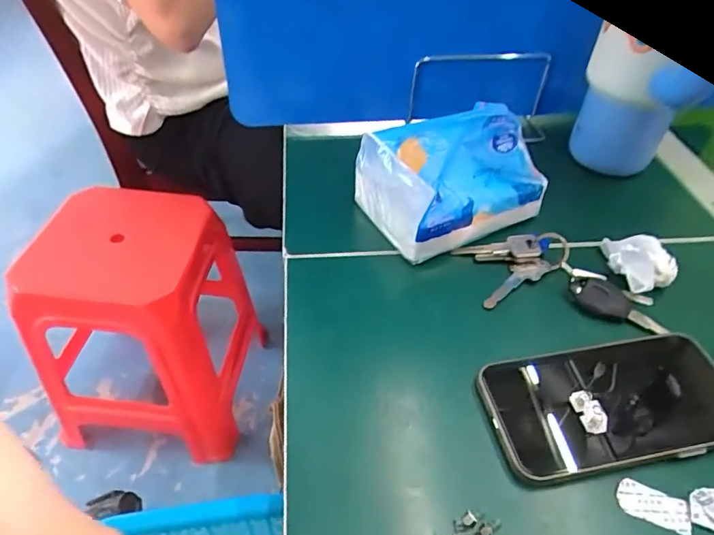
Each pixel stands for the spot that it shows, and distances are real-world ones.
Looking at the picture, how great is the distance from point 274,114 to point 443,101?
203mm

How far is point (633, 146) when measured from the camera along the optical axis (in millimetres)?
478

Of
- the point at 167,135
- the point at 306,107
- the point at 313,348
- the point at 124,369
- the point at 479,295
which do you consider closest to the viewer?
the point at 313,348

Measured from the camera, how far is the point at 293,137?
1.813ft

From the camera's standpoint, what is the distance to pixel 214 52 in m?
0.826

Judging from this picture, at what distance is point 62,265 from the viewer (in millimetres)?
942

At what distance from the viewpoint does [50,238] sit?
0.936m

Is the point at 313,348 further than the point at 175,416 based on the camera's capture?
No

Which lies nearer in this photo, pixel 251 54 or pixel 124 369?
pixel 251 54

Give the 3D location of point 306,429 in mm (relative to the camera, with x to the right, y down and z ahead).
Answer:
(-31, 99, 304)

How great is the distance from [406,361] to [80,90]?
79.4 centimetres

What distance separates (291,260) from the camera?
40.4 centimetres

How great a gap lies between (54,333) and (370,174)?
2.100 ft

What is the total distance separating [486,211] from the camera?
1.310ft

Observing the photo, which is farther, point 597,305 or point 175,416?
point 175,416

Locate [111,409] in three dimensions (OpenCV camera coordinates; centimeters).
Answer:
(-45.6, 26.4, 92.4)

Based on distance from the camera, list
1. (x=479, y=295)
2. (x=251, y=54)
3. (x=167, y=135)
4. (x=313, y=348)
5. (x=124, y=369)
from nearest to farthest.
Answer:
(x=313, y=348) < (x=479, y=295) < (x=251, y=54) < (x=167, y=135) < (x=124, y=369)

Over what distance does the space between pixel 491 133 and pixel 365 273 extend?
0.153 meters

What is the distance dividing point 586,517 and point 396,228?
229 mm

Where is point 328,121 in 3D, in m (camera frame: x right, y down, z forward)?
(-0.031, -0.156, 0.532)

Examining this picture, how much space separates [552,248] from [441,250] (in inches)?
3.82

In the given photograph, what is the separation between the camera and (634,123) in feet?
1.526

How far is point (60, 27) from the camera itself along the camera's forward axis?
783mm
